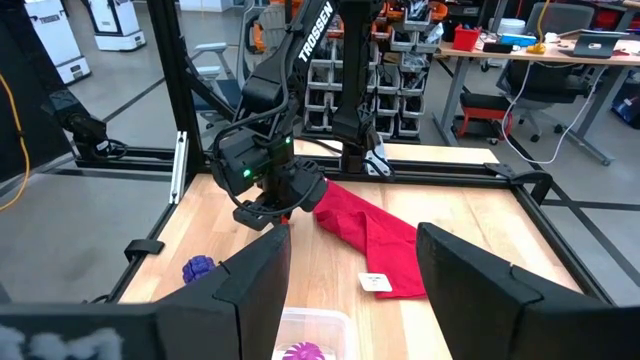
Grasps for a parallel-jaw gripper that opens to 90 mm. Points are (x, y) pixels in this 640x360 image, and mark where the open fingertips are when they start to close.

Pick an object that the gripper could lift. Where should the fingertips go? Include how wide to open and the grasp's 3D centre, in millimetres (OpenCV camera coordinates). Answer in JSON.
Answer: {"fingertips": [[354, 289], [391, 281]], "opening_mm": 64, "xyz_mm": [82, 163, 507]}

